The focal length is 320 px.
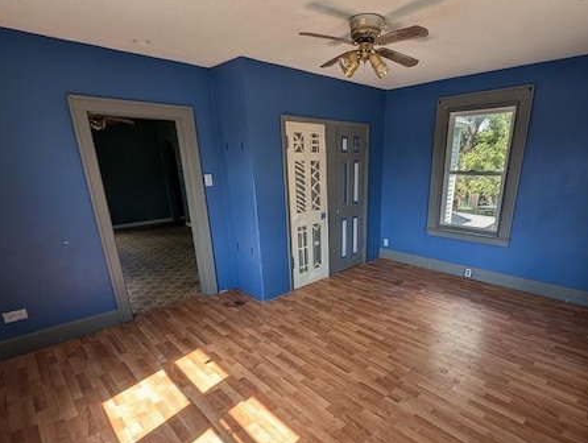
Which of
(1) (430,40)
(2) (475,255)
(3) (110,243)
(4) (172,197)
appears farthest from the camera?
(4) (172,197)

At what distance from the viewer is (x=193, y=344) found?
2919 millimetres

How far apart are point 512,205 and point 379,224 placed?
76.1 inches

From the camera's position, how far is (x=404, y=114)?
4.57 metres

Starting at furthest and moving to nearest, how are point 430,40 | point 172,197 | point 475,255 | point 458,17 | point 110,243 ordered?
1. point 172,197
2. point 475,255
3. point 110,243
4. point 430,40
5. point 458,17

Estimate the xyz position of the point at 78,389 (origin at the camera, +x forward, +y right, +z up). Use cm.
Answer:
(242, -155, -125)

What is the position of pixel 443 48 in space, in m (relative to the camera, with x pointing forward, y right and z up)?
(2.85, 1.33, 1.48)

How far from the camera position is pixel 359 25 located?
89.3 inches

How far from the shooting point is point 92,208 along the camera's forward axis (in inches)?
125

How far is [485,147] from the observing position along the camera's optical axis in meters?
3.81

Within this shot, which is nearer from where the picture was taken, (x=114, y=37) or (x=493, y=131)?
(x=114, y=37)

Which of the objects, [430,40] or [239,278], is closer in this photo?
[430,40]

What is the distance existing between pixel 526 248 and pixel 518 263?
20 cm

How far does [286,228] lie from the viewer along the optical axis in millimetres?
3858

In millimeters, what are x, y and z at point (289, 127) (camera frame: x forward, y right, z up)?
(3734, -9, 1003)

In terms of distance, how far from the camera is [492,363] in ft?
7.52

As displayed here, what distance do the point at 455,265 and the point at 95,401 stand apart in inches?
162

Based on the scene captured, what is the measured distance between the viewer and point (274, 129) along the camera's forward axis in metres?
3.60

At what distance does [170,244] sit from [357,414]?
17.6 ft

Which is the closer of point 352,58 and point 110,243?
point 352,58

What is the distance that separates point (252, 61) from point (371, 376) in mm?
3056

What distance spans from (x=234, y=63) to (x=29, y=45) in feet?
4.94

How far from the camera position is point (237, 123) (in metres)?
3.54
